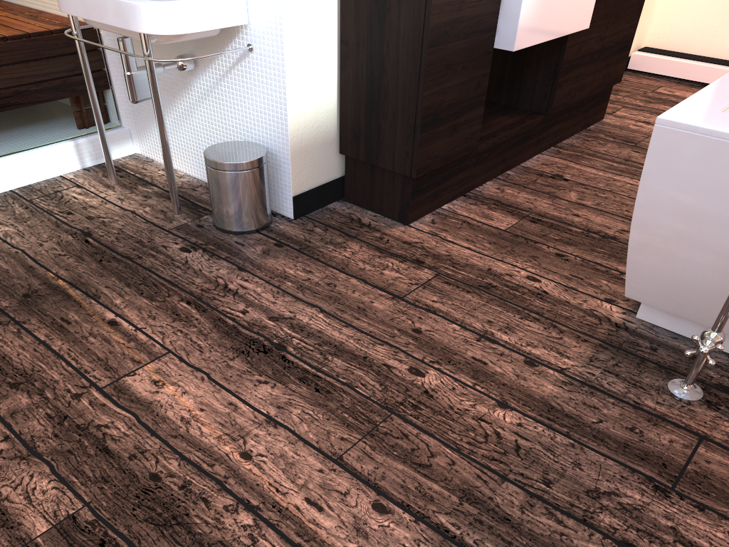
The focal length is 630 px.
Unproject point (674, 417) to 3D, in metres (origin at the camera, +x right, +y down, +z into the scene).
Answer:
(0.77, 0.29, 1.57)

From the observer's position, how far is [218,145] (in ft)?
7.35

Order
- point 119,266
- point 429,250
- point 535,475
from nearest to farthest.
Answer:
point 535,475 → point 119,266 → point 429,250

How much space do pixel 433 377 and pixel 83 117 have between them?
6.48 feet

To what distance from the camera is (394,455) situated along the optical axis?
57.0 inches

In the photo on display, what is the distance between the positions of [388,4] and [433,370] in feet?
3.82

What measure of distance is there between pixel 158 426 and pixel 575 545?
3.16 feet

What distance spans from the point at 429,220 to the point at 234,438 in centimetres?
126

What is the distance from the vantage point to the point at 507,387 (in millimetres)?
1641

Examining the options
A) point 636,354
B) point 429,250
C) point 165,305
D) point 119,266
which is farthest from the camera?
point 429,250

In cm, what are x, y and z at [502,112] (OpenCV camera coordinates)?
(64, -86, 291)

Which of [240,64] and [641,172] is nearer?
[240,64]

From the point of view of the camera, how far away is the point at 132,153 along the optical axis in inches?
114

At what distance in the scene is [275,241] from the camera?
2.25 meters

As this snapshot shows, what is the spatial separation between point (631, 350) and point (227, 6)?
1605 millimetres

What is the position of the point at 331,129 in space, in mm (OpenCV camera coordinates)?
(-123, -631, 2352)

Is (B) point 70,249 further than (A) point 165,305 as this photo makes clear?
Yes

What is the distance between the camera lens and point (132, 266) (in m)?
2.08

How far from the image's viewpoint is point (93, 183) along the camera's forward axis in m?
2.62

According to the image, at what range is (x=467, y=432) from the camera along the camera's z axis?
59.4 inches

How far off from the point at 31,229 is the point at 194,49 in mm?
881

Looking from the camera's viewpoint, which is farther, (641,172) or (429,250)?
(641,172)

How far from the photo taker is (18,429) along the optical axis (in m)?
1.48
